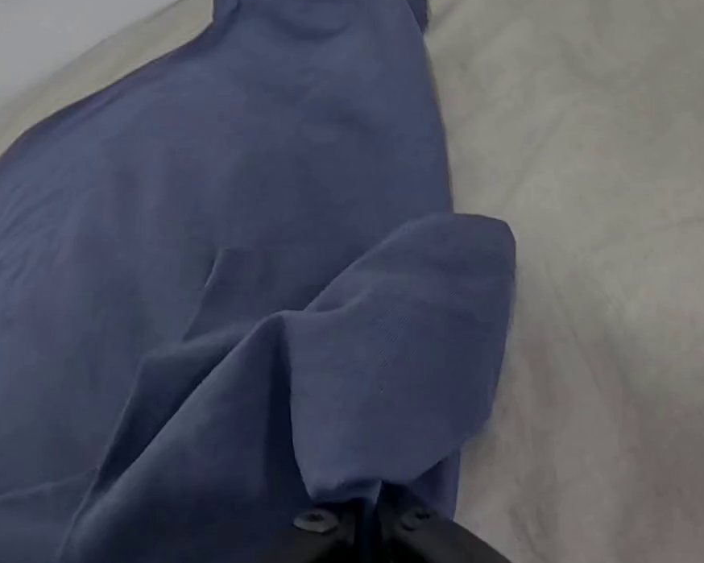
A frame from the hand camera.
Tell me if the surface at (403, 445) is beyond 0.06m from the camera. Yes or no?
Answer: Yes
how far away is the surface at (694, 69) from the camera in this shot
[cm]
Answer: 17.5cm
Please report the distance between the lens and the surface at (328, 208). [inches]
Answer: 7.7in
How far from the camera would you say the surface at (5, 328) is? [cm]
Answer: 24.3cm
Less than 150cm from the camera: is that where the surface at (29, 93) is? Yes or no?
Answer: Yes
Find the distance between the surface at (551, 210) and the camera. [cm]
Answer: 15.8cm
